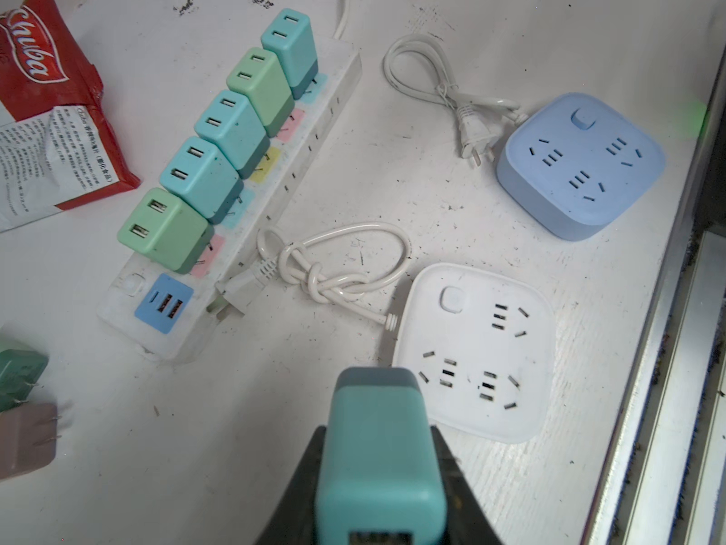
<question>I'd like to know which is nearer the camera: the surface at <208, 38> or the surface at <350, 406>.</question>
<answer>surface at <350, 406></answer>
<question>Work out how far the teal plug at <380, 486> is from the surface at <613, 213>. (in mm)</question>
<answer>245</answer>
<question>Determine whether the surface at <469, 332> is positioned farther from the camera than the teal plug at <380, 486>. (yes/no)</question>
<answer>Yes</answer>
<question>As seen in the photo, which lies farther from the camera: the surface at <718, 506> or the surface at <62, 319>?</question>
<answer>surface at <62, 319></answer>
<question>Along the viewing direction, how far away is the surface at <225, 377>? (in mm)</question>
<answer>241</answer>
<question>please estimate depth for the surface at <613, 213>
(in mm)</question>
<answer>211</answer>
